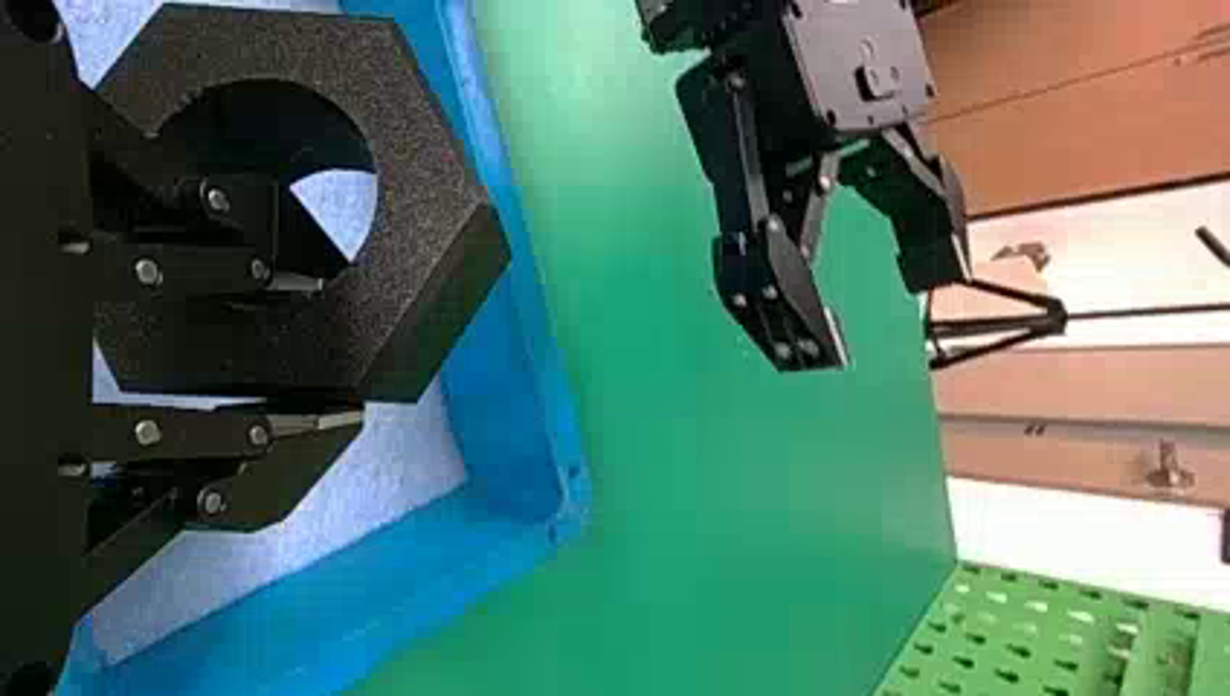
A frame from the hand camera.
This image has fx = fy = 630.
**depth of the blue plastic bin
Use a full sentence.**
The blue plastic bin appears at a camera distance of 10.7 inches.

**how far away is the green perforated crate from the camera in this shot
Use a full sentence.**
The green perforated crate lies at roughly 33.1 inches from the camera.

